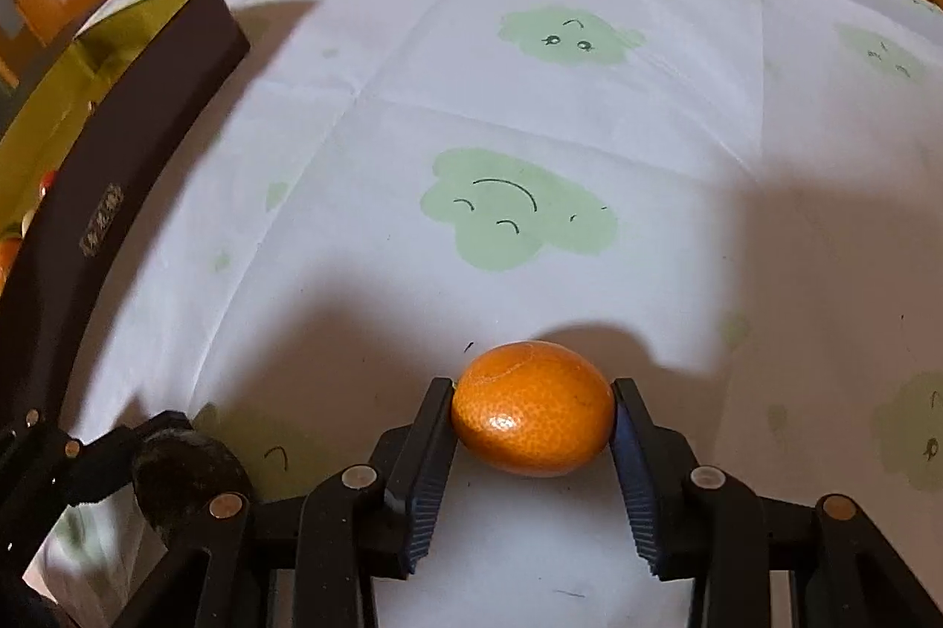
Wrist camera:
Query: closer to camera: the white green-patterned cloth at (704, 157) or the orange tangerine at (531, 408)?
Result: The orange tangerine
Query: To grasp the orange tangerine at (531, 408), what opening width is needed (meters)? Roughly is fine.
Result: 0.04 meters
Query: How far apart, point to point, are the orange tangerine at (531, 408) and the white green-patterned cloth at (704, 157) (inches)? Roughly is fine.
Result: 5 inches
